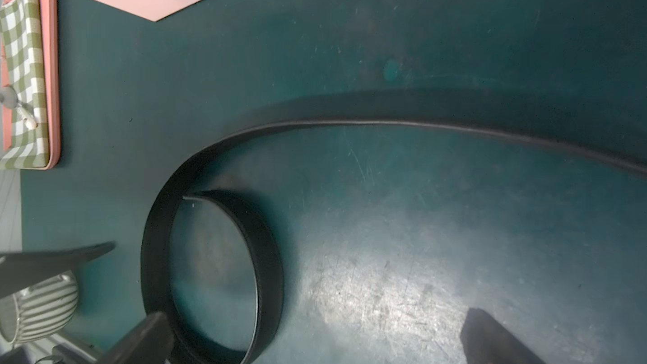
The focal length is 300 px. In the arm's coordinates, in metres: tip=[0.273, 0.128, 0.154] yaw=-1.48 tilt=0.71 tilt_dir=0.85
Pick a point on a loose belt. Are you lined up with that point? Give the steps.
Loose belt: pixel (268, 268)
Going straight down, the gripper lands at: (411, 242)
Offset right in the picture ≈ -0.116 m
Offset up in the picture ≈ -0.033 m
Picture right, in the arm's axes = (cos(yaw), sin(yaw)) = (cos(-1.48), sin(-1.48)) = (0.091, -0.996)
Picture up, in the arm's axes = (-sin(yaw), cos(yaw)) = (0.996, 0.091)
Move = offset right * picture right + offset up * picture up = -0.116 * (0.091, -0.996) + (-0.033) * (0.996, 0.091) = (-0.043, 0.113) m
New position = tip + move = (0.273, 0.128) + (-0.043, 0.113) = (0.230, 0.241) m
Distance to move = sqrt((-0.043)^2 + 0.113^2) = 0.121 m
Lined up (within 0.02 m)? 0.121 >= 0.02, so no
